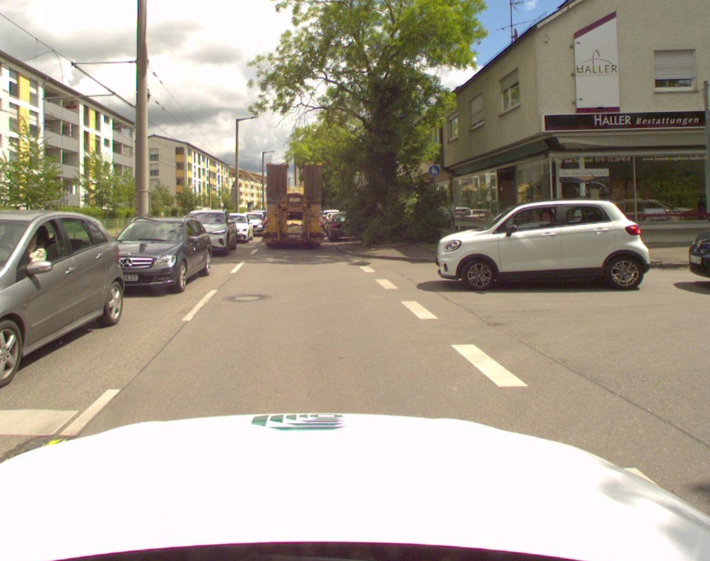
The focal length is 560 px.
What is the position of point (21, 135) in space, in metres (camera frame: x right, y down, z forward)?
(-23.76, -10.00, 36.49)

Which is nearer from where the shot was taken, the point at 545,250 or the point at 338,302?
the point at 338,302

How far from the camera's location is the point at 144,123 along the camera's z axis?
19333mm

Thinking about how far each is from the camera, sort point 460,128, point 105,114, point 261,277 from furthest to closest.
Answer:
point 105,114
point 460,128
point 261,277

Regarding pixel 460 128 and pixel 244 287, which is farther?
pixel 460 128

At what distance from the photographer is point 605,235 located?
10.2 m

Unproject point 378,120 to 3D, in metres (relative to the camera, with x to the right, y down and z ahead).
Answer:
(0.84, -6.30, 22.05)

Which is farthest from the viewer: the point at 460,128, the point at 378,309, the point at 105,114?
the point at 105,114

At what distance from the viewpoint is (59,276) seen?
588 cm

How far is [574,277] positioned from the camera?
10.4 meters

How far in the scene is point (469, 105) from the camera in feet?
77.4

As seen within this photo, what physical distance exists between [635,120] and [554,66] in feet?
8.96

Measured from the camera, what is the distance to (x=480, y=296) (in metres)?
9.92

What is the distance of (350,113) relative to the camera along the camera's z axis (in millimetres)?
24410

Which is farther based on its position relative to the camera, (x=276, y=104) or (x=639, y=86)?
(x=276, y=104)

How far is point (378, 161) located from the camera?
75.1 ft

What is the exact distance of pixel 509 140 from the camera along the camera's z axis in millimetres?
19342

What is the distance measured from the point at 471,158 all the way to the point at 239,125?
96.5 ft

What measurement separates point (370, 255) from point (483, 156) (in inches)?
296

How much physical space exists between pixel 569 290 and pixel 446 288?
2.08m

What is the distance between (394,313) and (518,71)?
12.8 metres

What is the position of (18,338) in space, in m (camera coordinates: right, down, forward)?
(-3.20, 0.55, 5.10)

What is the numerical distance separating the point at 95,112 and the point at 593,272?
60550 millimetres
